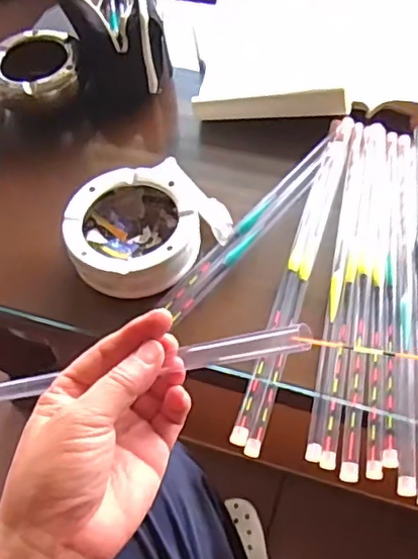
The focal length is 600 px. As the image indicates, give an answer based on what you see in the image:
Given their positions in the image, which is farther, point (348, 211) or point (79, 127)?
point (79, 127)

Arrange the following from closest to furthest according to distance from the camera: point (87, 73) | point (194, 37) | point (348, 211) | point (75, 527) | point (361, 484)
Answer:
point (75, 527), point (361, 484), point (348, 211), point (87, 73), point (194, 37)

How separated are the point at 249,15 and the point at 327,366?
0.576m

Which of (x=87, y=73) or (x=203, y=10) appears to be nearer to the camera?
(x=87, y=73)

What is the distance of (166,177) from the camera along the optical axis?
673 mm

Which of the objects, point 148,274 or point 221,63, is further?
point 221,63

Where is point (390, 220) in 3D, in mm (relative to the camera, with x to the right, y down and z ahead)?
(200, -64, 666)

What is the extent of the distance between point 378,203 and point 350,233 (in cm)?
5.3

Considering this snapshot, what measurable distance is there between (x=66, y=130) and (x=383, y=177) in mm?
435

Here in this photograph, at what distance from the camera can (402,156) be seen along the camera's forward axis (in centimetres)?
71.4

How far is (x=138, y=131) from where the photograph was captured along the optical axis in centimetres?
86.0

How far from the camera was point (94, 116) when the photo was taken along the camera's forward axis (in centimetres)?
83.9

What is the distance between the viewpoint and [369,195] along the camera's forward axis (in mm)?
689

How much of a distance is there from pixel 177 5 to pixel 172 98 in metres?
0.178

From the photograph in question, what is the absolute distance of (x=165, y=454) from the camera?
0.346 m

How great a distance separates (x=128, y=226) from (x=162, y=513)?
1.043 ft

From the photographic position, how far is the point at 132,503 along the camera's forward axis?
1.027 feet

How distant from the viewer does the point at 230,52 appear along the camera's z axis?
86.7 centimetres

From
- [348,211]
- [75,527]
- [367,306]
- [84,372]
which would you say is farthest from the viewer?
[348,211]

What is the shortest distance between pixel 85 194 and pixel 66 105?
0.220 m

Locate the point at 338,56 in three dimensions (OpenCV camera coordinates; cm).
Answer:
(18.2, -31.2, 85.5)

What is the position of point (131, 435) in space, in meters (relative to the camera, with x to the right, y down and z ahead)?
(-0.045, 0.090, 0.342)

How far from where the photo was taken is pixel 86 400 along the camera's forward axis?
0.306m
